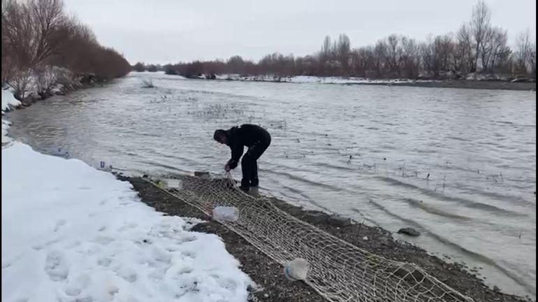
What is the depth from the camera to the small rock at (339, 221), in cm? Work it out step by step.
Edge pixels: (327, 219), (351, 223)
Actual size parallel to the image plane ≈ 38.6 cm
Apparent size = sqrt((351 - 327)^2 + (223 - 219)^2) = 24 px
Focal length ≈ 430 px
Distance = focal length * actual size / apparent size = 430 * 38.6 / 24 = 691.6 cm
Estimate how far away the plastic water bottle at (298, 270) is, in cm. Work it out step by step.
Edge pixels: (283, 268), (309, 268)
Actual size parallel to the image plane ≈ 27.3 cm
Apparent size = 309 - 283 = 26 px
Distance = focal length * actual size / apparent size = 430 * 27.3 / 26 = 451.5 cm
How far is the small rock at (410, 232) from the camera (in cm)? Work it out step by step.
Edge pixels: (398, 229), (420, 234)
Actual size parallel to the image plane ≈ 35.5 cm
Apparent size = sqrt((420 - 398)^2 + (234 - 229)^2) = 23 px
Distance = focal length * actual size / apparent size = 430 * 35.5 / 23 = 663.7 cm
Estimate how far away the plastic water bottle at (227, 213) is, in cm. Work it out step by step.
Edge pixels: (212, 213), (239, 214)
Actual size parallel to the image plane ≈ 40.4 cm
Apparent size = sqrt((239 - 212)^2 + (214 - 213)^2) = 27 px
Distance = focal length * actual size / apparent size = 430 * 40.4 / 27 = 643.4 cm
